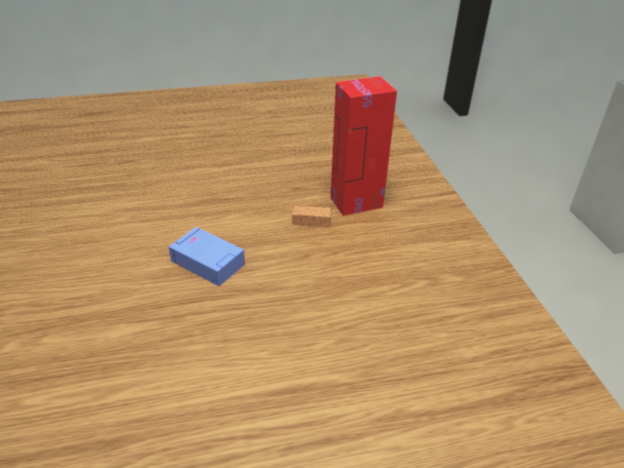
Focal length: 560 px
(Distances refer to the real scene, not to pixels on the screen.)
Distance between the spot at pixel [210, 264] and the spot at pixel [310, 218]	0.164 m
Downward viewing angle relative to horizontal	38°
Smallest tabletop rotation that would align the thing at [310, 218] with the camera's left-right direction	5°
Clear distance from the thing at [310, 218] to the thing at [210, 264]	0.101 m
